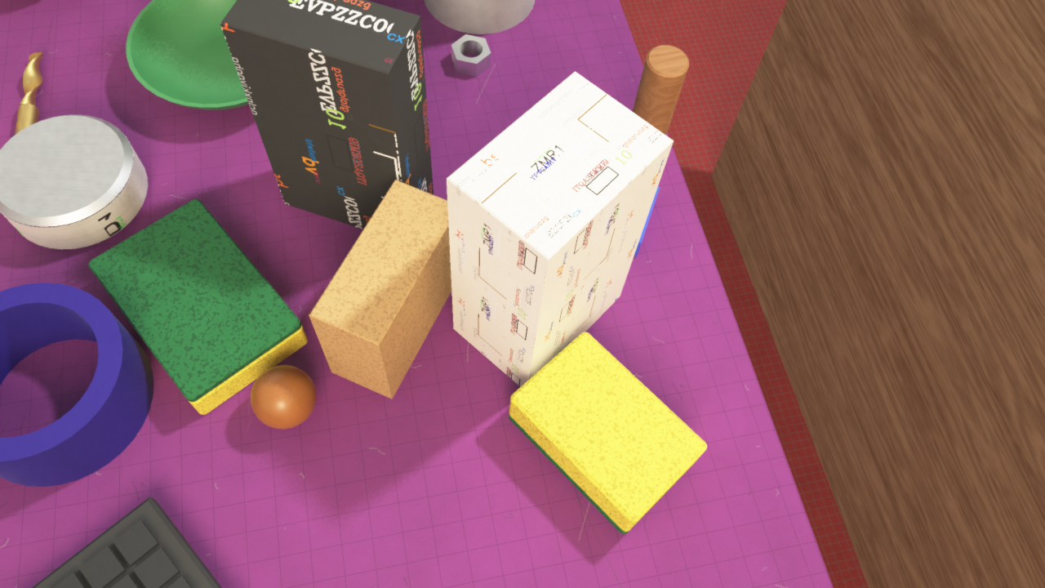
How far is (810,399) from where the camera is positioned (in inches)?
44.69

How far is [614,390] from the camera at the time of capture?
0.453m

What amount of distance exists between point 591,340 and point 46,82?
427 millimetres

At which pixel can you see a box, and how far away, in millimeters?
(387, 291), 424 millimeters

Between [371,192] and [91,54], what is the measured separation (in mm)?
266

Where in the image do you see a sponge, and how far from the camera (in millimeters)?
[605, 431], 441 millimeters

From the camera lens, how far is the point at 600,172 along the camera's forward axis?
14.48 inches

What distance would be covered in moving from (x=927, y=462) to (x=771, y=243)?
1.291ft

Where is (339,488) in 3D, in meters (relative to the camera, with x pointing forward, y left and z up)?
(0.452, 0.102, -0.108)

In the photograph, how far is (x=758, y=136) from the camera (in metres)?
1.162

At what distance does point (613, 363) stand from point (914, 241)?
539mm

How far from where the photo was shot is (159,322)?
46.3 centimetres

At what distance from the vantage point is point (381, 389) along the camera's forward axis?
1.540 feet

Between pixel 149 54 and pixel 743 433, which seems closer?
pixel 743 433

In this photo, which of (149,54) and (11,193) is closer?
(11,193)

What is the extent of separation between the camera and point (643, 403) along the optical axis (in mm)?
450

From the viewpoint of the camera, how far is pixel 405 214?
0.446m

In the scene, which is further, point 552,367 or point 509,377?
point 509,377

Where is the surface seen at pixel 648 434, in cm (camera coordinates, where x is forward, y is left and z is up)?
(44.2, -6.8, -7.6)
